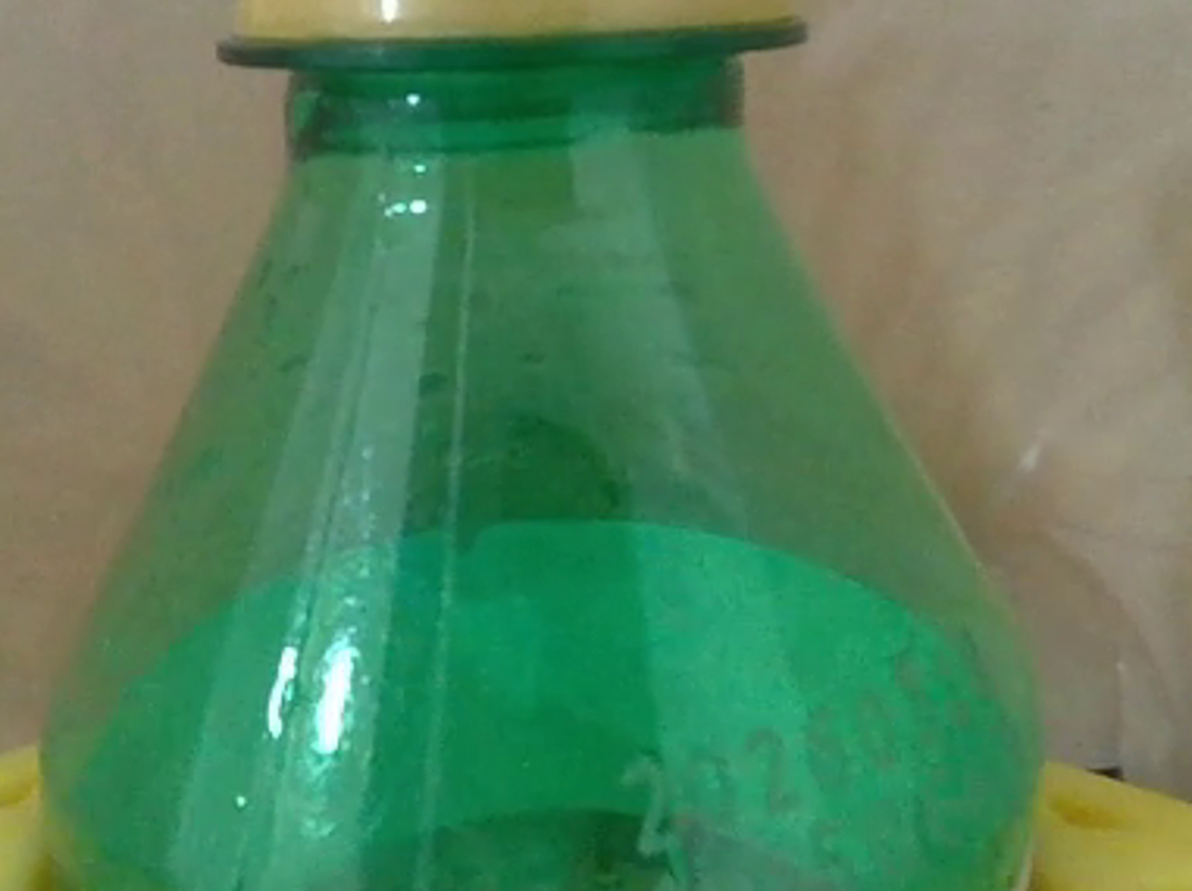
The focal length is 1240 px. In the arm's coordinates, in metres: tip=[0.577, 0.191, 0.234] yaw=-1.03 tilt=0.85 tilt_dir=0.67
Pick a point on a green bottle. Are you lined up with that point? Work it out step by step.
Green bottle: pixel (530, 611)
Spot straight below the gripper: (551, 810)
Offset right in the picture ≈ 0.005 m
Offset up in the picture ≈ 0.008 m
Picture right, in the arm's axes = (cos(yaw), sin(yaw)) = (cos(-1.03), sin(-1.03)) = (0.515, -0.857)
Picture up, in the arm's axes = (-sin(yaw), cos(yaw)) = (0.857, 0.515)
Move = offset right * picture right + offset up * picture up = 0.005 * (0.515, -0.857) + 0.008 * (0.857, 0.515) = (0.009, 0.000) m
Target = tip + move = (0.577, 0.191) + (0.009, 0.000) = (0.586, 0.191) m
Distance to move = sqrt(0.009^2 + 0.000^2) = 0.009 m
Lined up (within 0.02 m)? 0.009 < 0.02, so yes
